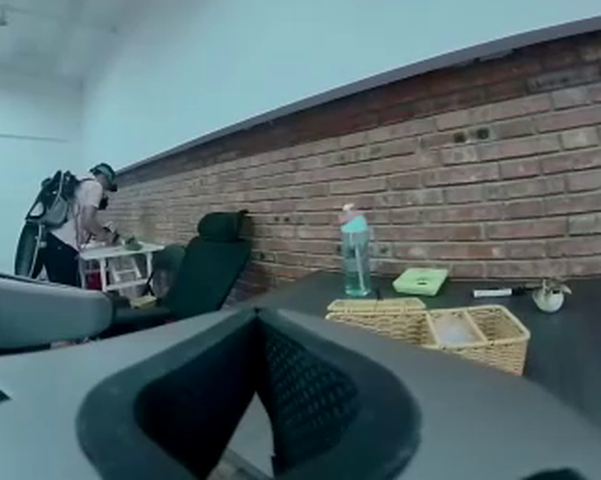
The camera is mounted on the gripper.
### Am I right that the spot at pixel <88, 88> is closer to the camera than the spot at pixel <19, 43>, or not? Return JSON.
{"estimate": false}

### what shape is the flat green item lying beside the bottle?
roughly square, rounded corners

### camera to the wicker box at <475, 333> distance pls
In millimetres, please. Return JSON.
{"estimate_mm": 401}

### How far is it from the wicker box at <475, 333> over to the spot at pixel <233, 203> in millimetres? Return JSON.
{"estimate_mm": 1312}

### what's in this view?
A room with a long brick wall, a dark desk holding a bottle and some woven baskets, an office chair, and a person with a backpack bending over a white table.

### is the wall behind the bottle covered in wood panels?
No, it's brick.

